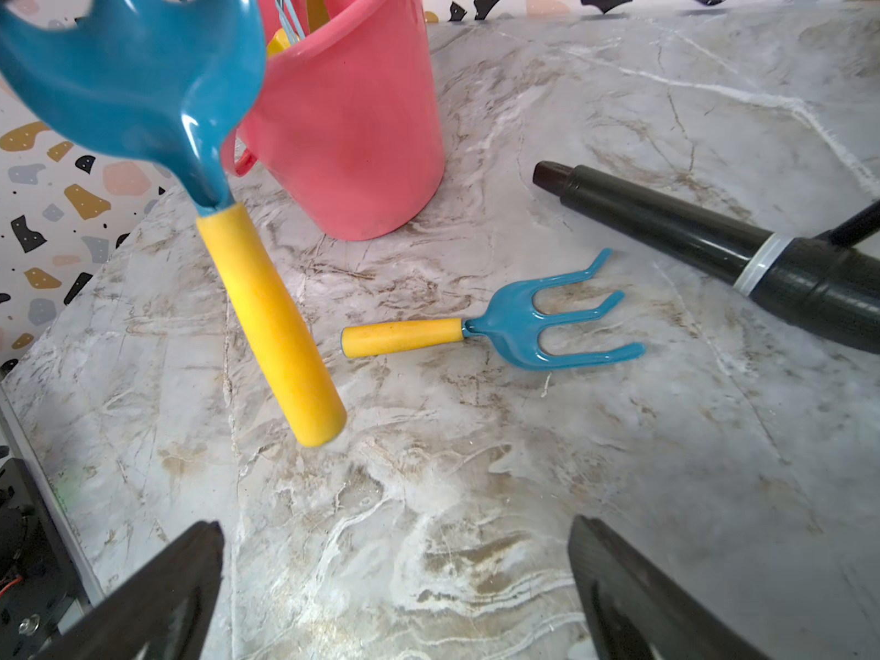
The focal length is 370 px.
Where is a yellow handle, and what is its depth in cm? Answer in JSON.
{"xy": [405, 335], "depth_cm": 29.6}
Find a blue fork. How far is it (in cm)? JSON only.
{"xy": [511, 324], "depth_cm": 27.7}
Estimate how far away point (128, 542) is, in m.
0.319
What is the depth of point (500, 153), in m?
0.373
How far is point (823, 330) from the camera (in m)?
0.204
